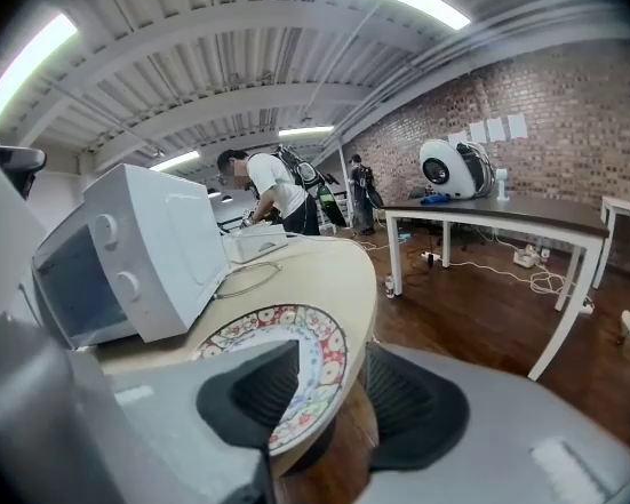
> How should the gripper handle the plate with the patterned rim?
Gently, by the rim
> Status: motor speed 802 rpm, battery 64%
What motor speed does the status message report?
The reported motor speed is 802 rpm.
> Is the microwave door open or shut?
The microwave door is shut.
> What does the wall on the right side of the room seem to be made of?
Brick
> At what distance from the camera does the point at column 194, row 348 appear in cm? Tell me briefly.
The camera is 18.5 centimetres from the point at column 194, row 348.
